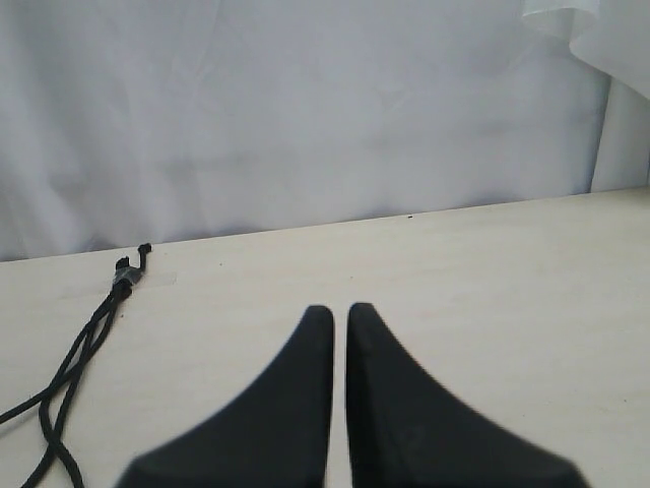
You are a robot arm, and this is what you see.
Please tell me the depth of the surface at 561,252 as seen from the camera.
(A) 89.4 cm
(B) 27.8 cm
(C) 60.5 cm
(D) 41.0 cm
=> C
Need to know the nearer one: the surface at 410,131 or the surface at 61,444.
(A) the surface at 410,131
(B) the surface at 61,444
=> B
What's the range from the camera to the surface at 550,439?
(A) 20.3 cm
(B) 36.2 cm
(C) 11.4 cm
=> B
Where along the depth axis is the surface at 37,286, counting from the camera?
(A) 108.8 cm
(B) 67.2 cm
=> B
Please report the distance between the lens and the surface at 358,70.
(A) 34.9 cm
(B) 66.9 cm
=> B
